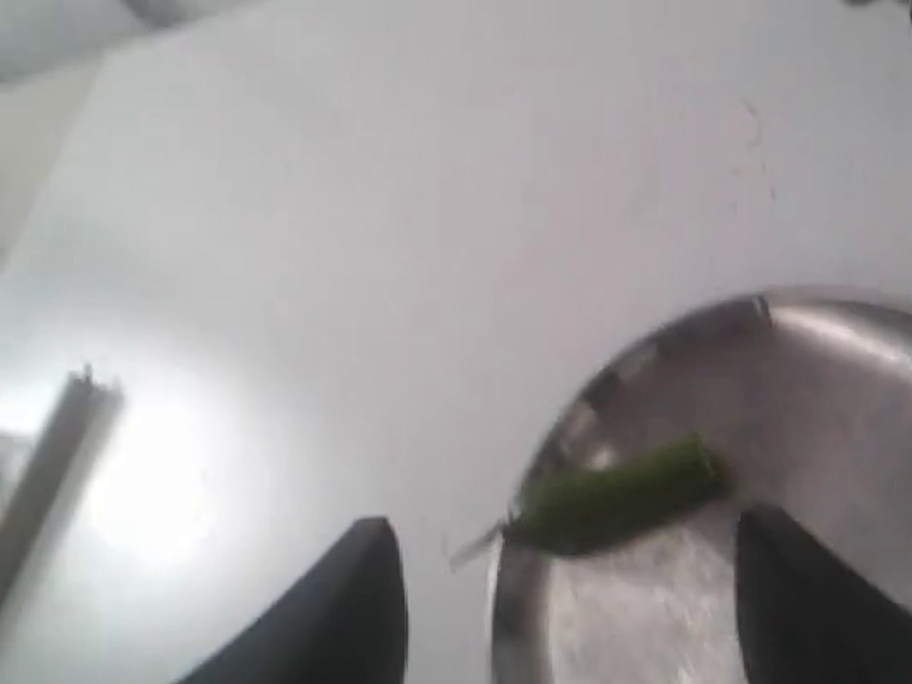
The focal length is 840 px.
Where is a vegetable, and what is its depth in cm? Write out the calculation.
Position in the image: (618, 494)
Endpoints: (578, 471), (601, 553)
Span in pixels = √((601 - 578)² + (553 - 471)²) = 85 px
Physical span ≈ 4.0 cm
Depth = focal length · physical span / span in pixels = 840 · 4.0 / 85 = 39.5 cm
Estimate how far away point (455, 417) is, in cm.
49.0
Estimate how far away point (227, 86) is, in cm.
86.5
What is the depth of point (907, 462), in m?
0.34
